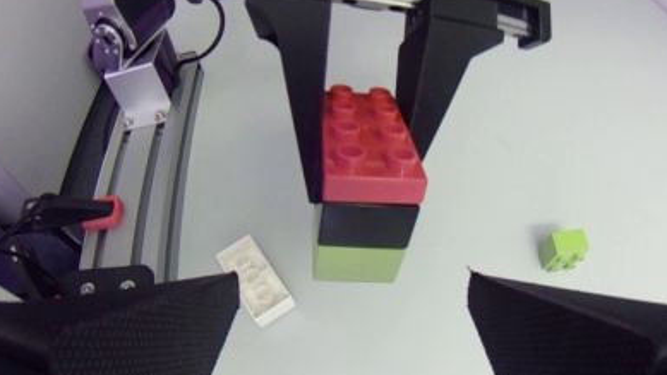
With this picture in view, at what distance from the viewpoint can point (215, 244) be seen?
0.322 metres

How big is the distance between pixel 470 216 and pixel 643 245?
0.178 m

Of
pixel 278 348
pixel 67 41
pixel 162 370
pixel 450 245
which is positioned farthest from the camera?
pixel 67 41

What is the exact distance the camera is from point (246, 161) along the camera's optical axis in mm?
371

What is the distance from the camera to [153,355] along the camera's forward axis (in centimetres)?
6.6

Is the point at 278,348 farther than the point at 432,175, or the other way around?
the point at 432,175

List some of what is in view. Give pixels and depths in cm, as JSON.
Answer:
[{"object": "lime-green brick", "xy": [360, 257], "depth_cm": 13.3}, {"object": "red two-by-four brick", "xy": [374, 148], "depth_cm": 12.7}, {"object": "small green brick", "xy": [564, 250], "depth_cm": 25.5}]

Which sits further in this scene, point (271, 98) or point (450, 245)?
point (271, 98)

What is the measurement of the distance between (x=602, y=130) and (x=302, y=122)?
0.379 metres

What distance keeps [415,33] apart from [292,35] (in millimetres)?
53

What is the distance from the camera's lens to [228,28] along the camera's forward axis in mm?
522

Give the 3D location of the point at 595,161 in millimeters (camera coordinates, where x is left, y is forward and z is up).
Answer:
(-267, 334, 26)

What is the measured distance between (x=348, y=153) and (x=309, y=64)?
0.124 feet

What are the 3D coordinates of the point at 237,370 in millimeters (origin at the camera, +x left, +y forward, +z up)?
(72, 259, -134)

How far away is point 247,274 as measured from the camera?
280mm

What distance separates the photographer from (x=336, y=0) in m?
0.149

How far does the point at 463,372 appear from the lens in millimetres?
244

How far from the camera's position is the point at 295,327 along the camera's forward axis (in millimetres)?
276
